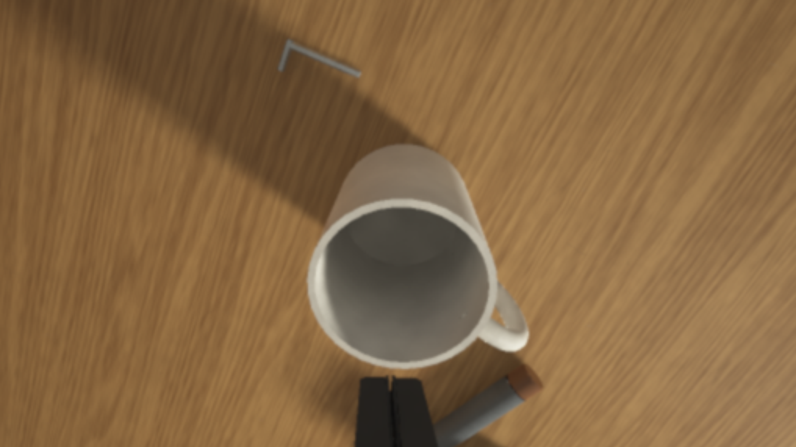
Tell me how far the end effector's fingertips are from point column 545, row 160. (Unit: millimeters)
about 197 millimetres
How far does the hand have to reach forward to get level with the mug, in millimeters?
about 158 millimetres
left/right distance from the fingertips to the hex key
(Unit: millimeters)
left 28 millimetres
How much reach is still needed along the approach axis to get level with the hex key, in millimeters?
about 192 millimetres
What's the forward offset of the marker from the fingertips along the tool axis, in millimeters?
about 119 millimetres
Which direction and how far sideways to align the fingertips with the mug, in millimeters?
right 25 millimetres
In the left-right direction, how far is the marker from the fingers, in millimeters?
right 76 millimetres
